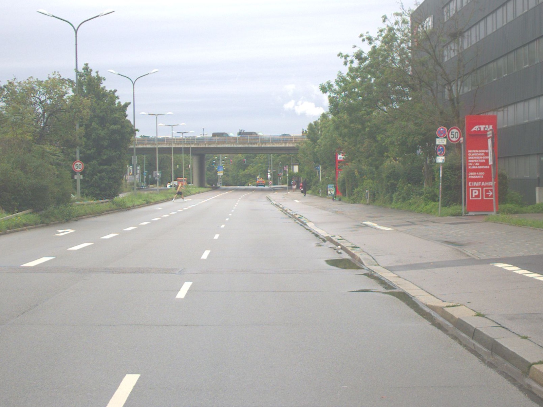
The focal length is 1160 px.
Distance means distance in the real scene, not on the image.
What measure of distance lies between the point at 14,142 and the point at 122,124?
22.4m

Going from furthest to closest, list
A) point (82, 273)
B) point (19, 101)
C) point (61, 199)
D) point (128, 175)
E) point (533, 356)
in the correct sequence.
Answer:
point (128, 175)
point (19, 101)
point (61, 199)
point (82, 273)
point (533, 356)

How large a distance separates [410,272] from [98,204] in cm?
3722

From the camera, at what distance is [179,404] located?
26.6 feet

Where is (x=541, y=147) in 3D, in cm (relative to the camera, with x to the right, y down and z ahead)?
(1057, -219, 4567)

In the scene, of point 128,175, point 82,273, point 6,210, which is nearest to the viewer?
point 82,273

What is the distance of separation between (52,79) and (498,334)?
1539 inches

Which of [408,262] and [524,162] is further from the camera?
[524,162]

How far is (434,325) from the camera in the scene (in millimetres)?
12717

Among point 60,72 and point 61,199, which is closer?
point 61,199

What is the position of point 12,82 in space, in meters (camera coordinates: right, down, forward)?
(-10.92, -5.04, 48.73)

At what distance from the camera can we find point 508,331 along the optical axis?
1129 centimetres

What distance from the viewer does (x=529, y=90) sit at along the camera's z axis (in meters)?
47.3

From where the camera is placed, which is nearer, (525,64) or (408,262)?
(408,262)

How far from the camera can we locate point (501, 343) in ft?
34.6

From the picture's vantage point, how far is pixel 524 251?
874 inches

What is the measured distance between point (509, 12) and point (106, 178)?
24.7 metres

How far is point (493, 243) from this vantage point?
2475cm

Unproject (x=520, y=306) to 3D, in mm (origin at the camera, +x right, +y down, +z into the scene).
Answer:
(2839, 1167, 13313)

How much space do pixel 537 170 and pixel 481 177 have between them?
20.3 ft

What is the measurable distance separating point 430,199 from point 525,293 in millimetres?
36222

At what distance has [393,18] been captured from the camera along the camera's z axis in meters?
54.8

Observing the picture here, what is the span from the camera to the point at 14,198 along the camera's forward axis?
136ft
